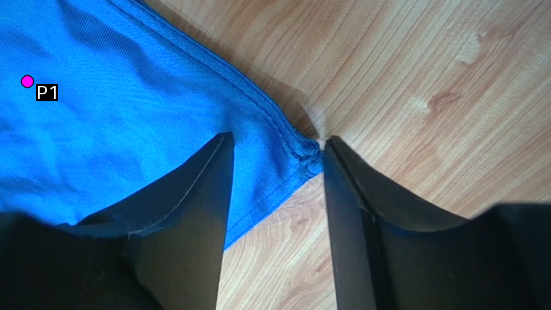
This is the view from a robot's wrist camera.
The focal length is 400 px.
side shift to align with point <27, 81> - 93 mm to the left
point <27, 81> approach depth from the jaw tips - 17 mm
